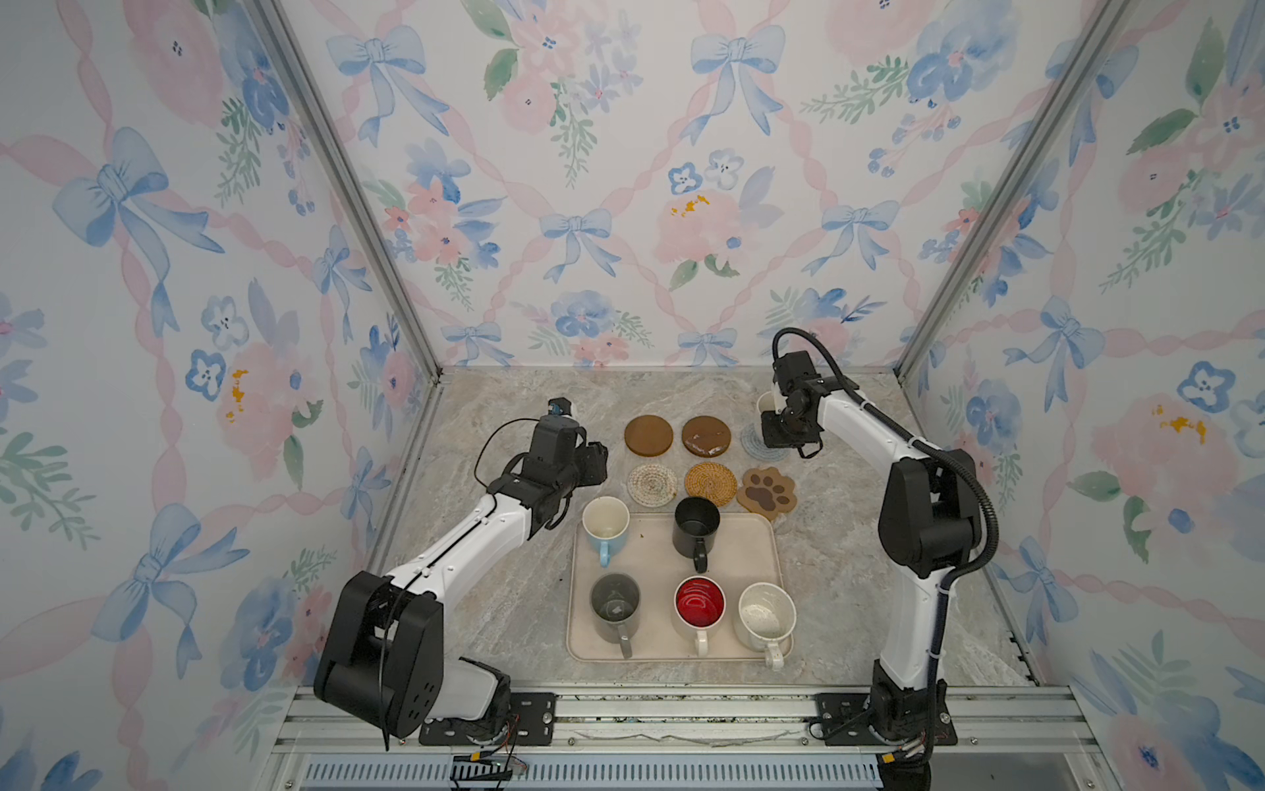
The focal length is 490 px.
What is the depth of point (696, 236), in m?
0.995
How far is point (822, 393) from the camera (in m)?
0.716
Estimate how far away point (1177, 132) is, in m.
0.631
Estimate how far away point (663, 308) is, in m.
1.134
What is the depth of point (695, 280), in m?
1.074
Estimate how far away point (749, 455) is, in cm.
106.7
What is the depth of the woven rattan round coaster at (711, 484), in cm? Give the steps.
Edges: (685, 484), (737, 484)
True span ≈ 10.9 cm
Apparent span = 737 - 685 = 52 px
Distance from the camera = focal length * true span / apparent span = 490 * 10.9 / 52 = 102.7 cm
